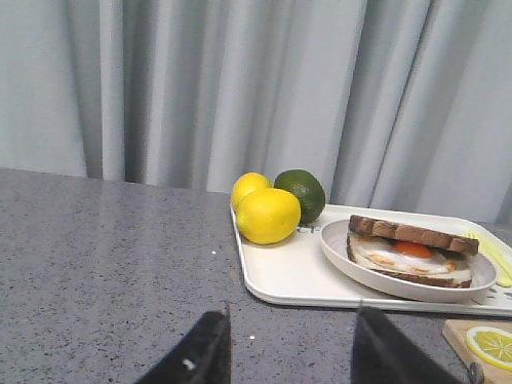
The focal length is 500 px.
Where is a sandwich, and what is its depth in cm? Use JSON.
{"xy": [406, 252], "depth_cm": 54.6}
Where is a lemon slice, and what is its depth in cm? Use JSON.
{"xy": [498, 346], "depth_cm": 43.5}
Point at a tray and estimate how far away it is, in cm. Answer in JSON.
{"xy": [287, 272], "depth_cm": 52.9}
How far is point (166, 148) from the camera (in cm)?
71.8
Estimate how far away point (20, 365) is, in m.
0.342
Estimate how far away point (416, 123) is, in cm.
74.8
